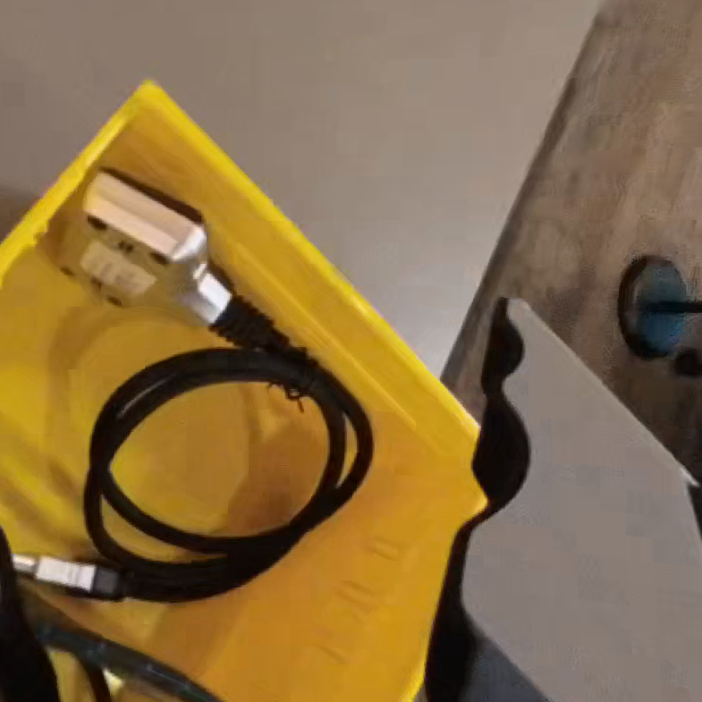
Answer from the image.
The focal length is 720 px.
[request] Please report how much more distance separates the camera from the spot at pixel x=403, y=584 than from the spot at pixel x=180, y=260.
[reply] 80mm more distance.
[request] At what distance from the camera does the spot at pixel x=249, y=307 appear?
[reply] That's 262mm.
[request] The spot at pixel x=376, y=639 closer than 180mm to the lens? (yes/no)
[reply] no
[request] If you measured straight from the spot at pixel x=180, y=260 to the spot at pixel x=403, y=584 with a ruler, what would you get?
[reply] It comes to 164mm.
